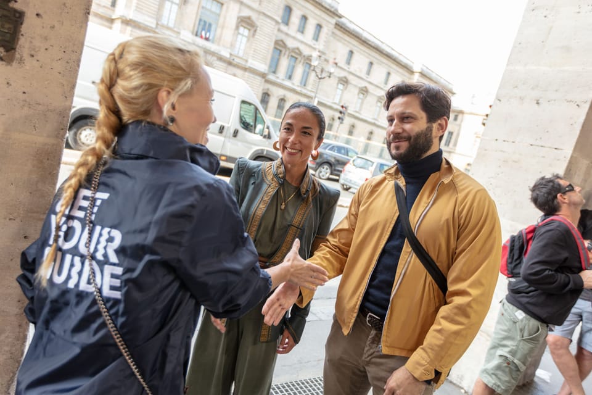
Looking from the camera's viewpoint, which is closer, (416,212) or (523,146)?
(416,212)

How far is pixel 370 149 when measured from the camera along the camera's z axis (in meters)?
32.9

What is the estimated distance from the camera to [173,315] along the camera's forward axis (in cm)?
105

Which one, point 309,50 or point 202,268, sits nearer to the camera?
point 202,268

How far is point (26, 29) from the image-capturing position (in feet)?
4.80

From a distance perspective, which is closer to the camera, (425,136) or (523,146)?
(425,136)

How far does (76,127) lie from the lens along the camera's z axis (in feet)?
27.3

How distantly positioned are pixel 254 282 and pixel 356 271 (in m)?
0.80

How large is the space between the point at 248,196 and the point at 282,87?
34224mm

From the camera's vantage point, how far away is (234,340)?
196cm

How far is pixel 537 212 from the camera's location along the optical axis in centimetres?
305

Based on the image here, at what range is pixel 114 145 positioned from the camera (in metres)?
1.08

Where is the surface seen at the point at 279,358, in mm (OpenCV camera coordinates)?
(-138, 1358, 3086)

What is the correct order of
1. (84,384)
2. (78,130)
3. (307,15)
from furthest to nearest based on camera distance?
1. (307,15)
2. (78,130)
3. (84,384)

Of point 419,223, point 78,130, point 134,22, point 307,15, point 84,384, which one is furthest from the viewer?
point 307,15

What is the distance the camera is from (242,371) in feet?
6.31

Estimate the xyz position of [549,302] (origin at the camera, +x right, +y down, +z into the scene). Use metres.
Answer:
(1.82, 0.75, 2.62)

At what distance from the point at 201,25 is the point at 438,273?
31264 mm

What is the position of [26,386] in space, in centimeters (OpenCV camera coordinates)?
(-71, 49, 96)

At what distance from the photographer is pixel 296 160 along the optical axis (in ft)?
6.70

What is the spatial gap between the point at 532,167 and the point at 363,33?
136ft

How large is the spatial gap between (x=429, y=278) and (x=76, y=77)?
71.1 inches

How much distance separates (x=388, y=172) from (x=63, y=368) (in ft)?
5.09
